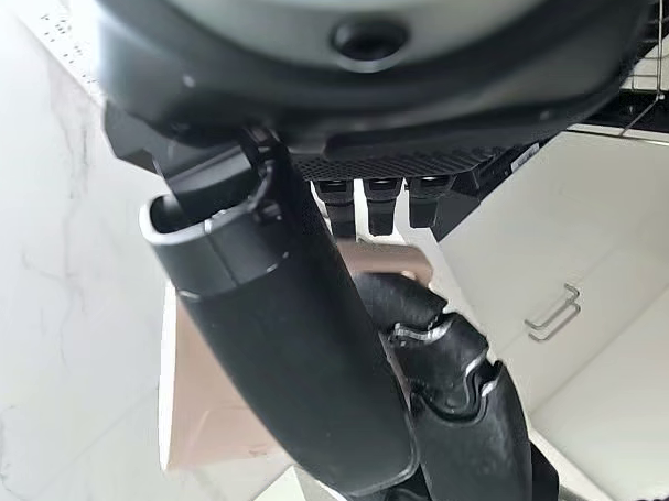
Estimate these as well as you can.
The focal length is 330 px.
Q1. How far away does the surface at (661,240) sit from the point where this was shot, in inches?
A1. 32.5 inches

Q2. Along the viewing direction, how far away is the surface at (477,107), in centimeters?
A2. 5.0 centimeters

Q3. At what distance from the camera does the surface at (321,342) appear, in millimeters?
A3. 70 millimeters

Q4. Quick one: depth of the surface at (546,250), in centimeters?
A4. 63.0 centimeters

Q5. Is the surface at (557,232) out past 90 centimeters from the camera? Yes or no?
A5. no

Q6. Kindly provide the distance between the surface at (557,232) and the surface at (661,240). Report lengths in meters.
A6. 0.457 meters

